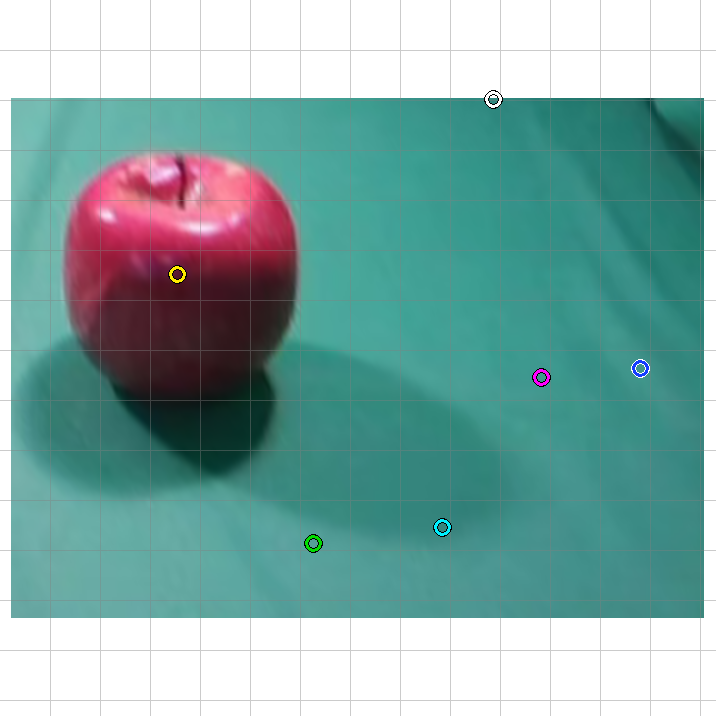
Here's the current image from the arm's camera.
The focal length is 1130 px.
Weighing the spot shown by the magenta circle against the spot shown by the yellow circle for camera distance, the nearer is the spot shown by the yellow circle.
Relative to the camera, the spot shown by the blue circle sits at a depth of 44.4 cm.
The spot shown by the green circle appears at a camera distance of 33.0 cm.
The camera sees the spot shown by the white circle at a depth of 65.1 cm.
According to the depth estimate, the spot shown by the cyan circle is 34.7 cm from the camera.
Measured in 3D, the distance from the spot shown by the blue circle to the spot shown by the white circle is 25.7 cm.
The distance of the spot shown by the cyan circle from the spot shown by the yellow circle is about 11.0 cm.
